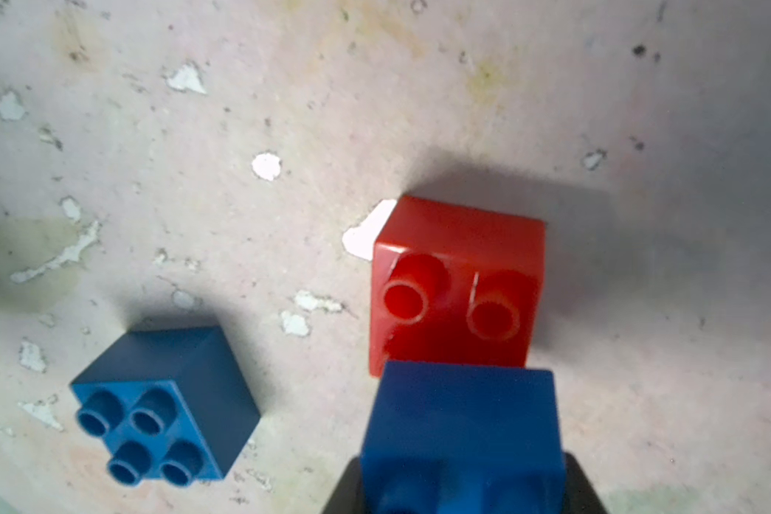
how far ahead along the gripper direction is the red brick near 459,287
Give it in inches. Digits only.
0.4
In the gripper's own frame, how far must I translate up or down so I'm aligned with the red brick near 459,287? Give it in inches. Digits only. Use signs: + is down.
-1.3
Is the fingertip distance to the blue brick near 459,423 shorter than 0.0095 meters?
No.
